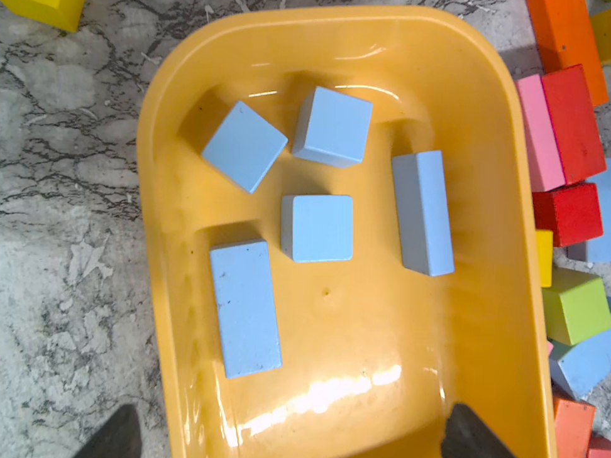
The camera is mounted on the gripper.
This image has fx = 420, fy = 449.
Q: Quick one: is the yellow tray located at x=152, y=193 right or left of the gripper in the frame?
A: left
Q: Say the robot moves its gripper 2 inches forward in the direction it's pointing. Would the fingertips end up past where they'd be level with the yellow tray located at x=152, y=193?
A: No
